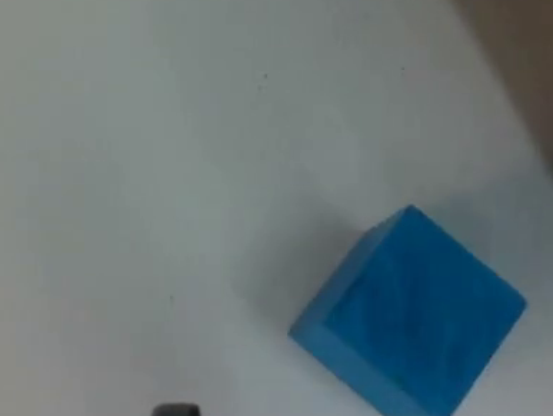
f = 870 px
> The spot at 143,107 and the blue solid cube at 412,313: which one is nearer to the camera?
The blue solid cube at 412,313.
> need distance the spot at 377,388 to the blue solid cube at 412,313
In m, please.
Roughly 0.029 meters.
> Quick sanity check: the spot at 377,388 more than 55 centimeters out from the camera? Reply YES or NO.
NO.
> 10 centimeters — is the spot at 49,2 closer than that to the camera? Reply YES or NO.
NO.
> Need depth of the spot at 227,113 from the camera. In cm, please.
Roughly 33.6 centimeters.
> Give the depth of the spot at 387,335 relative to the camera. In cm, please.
Roughly 27.6 centimeters.
